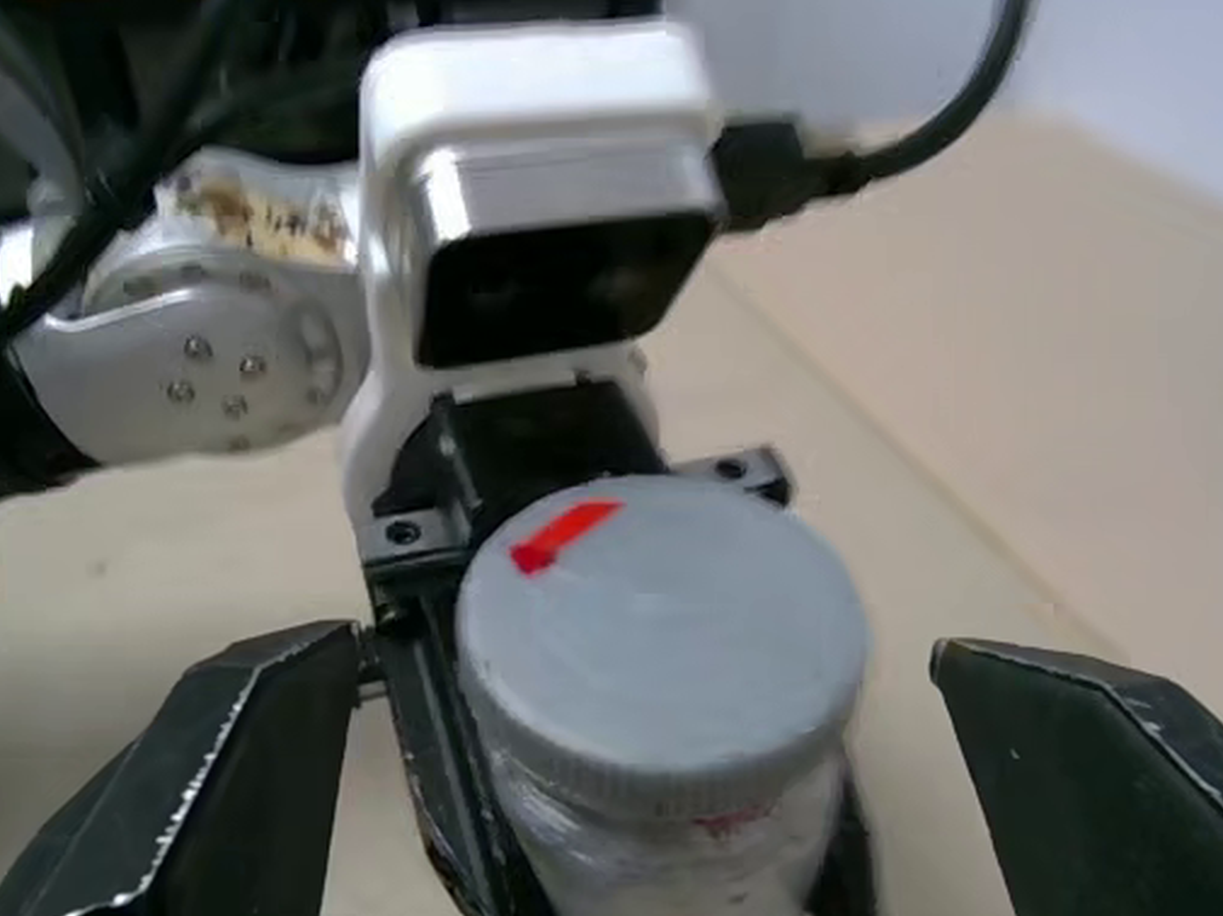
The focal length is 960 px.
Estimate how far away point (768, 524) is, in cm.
11.8
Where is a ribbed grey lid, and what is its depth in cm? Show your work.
Location: (667, 672)
Opposite edges: (458, 648), (868, 648)
Span in pixels = 868 - 458 = 410 px
True span: about 4.4 cm
Depth = focal length * true span / span in pixels = 960 * 4.4 / 410 = 10.3 cm
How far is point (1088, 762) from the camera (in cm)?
7.8
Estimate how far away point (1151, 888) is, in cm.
7.0
